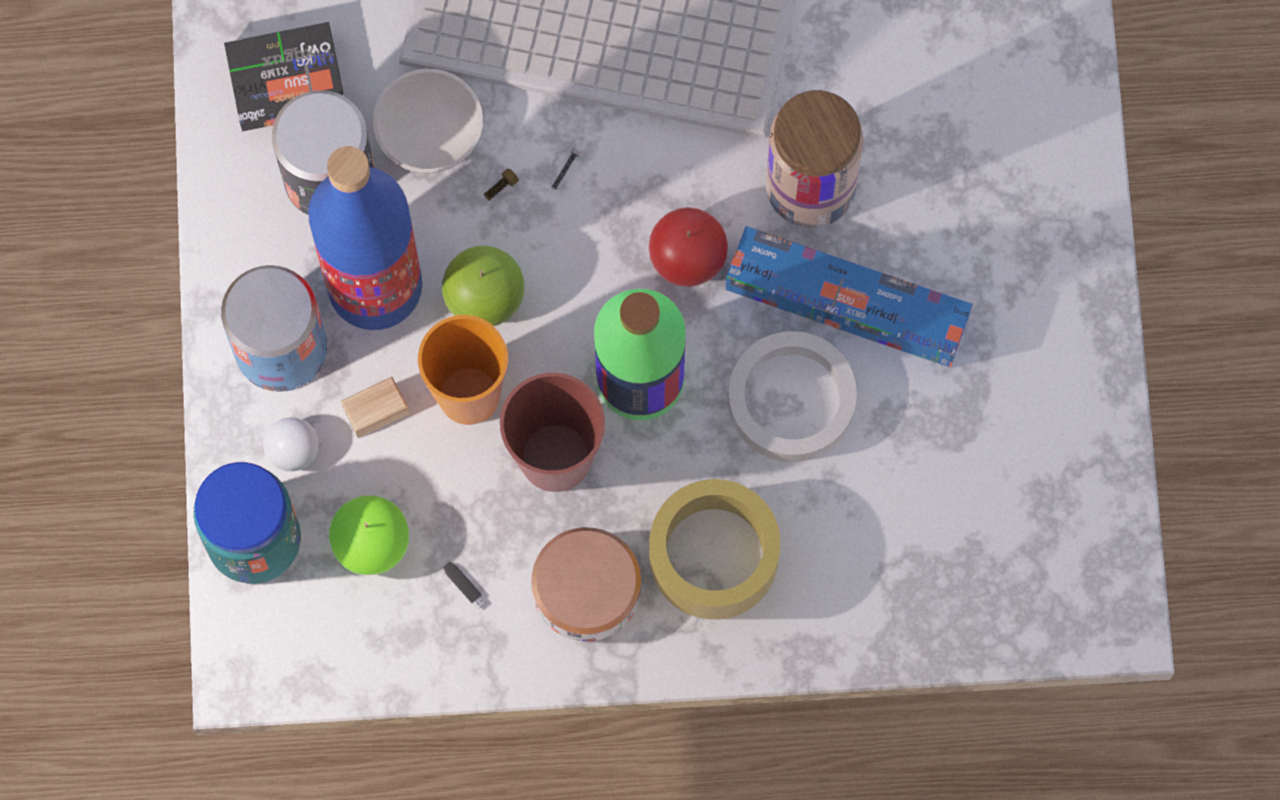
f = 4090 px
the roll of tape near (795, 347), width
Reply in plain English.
The real-world width of the roll of tape near (795, 347) is close to 10 cm.
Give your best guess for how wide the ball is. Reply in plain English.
The physical width of the ball comes out to 4 cm.
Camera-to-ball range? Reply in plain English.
In camera coordinates, the ball has a depth of 318 cm.
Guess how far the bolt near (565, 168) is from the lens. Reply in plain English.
The z-distance from the camera to the bolt near (565, 168) is 327 cm.
